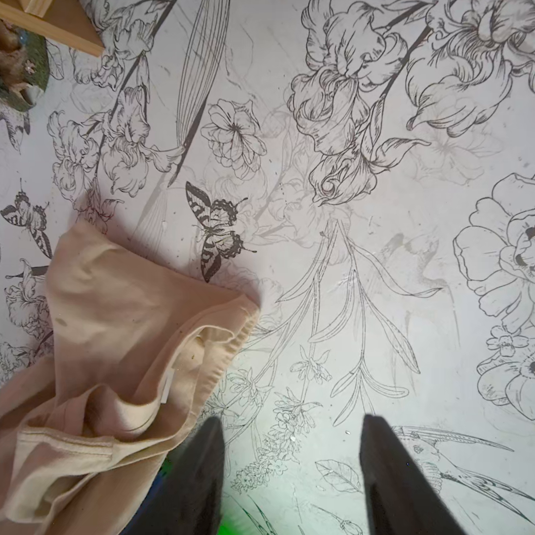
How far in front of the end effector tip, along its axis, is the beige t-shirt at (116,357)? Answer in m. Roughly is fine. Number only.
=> 0.17
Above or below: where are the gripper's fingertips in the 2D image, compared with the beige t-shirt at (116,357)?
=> Below.
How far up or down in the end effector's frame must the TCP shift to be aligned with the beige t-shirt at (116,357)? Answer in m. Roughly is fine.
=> down: 0.13
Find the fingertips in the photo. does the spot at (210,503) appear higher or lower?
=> Lower.
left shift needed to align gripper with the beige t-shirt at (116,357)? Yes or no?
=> Yes.
